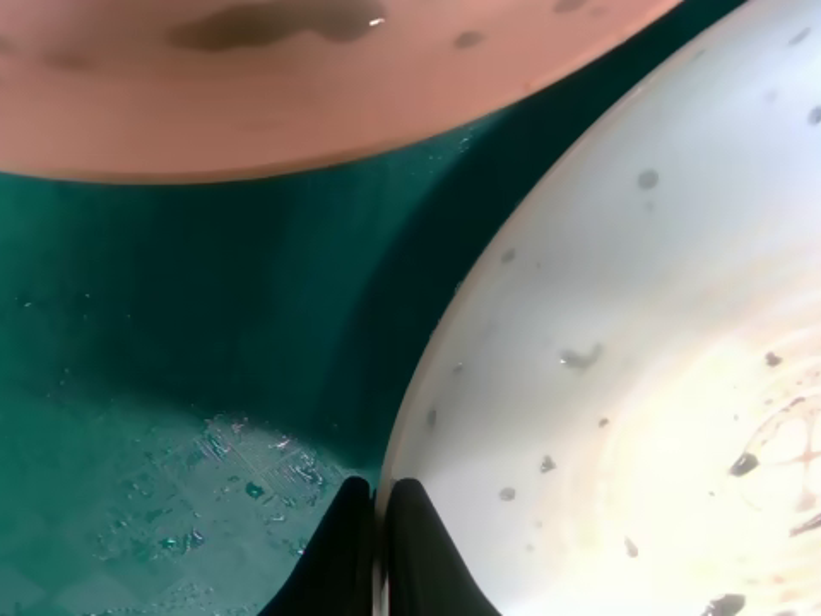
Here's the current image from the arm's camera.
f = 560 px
Query: Is the speckled plate at x=652, y=344 positioned to the left or right of the gripper in this frame?
Result: The answer is right.
Query: How far does the hand need to go straight ahead to be even with the speckled plate at x=652, y=344?
Result: 0.014 m along the approach axis.
